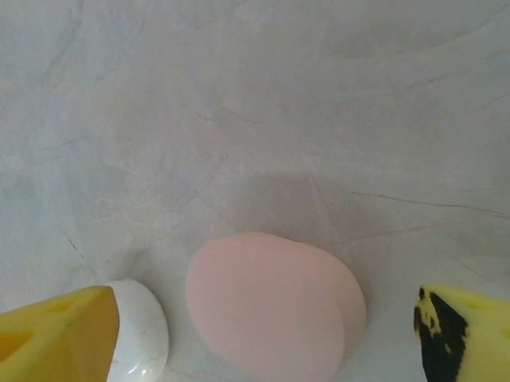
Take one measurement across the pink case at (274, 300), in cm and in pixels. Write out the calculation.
Real size ~ 4.4 cm
Edges: (236, 365), (308, 244)
Apparent size = sqrt((308 - 236)**2 + (365 - 244)**2) = 141 px
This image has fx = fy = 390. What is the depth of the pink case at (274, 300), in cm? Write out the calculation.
Distance from the camera = focal length * real size / apparent size = 390 * 4.4 / 141 = 12.2 cm
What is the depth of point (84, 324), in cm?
7.8
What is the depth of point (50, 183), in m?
0.234
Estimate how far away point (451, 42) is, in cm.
10.9
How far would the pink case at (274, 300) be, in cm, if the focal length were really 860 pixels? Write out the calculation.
Distance from the camera = focal length * real size / apparent size = 860 * 4.4 / 141 = 26.8 cm
